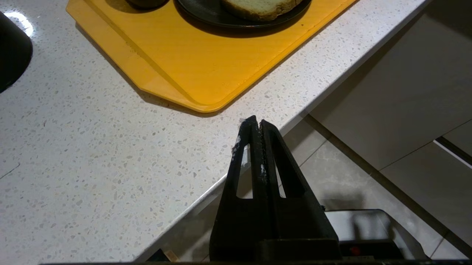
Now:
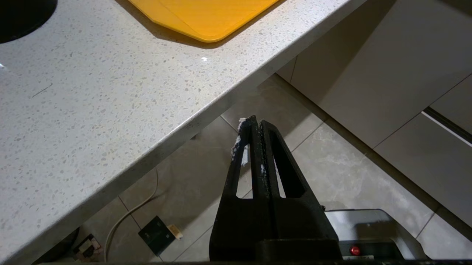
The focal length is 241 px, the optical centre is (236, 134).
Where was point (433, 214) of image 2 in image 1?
[441, 239]
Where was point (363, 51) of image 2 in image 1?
[371, 75]
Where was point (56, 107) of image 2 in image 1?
[23, 197]
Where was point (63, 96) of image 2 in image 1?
[32, 182]
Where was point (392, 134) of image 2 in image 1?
[400, 159]
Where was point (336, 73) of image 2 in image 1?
[341, 94]
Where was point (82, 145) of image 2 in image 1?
[52, 252]
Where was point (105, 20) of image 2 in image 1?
[86, 77]
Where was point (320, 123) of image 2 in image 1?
[324, 141]
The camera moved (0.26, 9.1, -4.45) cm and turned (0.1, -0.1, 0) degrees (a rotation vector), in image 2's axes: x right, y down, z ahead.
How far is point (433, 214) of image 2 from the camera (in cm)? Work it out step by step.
Same point in image 1: (441, 239)
Lens distortion: small
With the camera's turn undone = (441, 239) rotated by (-0.1, 0.1, 0) degrees = (442, 240)
Shift in y = 240 - 214 = 26 px
Pixels from centre = 240 - 134 = 106 px
Depth = (focal length * move down - pixels from centre * move ahead) / shift = (241 * 9.1 - 106 * (-4.45)) / 26 = (2193.1 - (-471.7)) / 26 = 2664.8 / 26 = 102.5 cm
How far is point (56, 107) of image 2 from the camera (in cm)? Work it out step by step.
Same point in image 1: (23, 197)
Lens distortion: small
With the camera's turn undone = (23, 197) rotated by (-0.1, 0.1, 0) degrees = (24, 197)
Shift in y = 197 - 107 = 90 px
Pixels from centre = 197 - 134 = 63 px
Depth = (focal length * move down - pixels from centre * move ahead) / shift = (241 * 9.1 - 63 * (-4.45)) / 90 = (2193.1 - (-280.35)) / 90 = 2473.45 / 90 = 27.5 cm
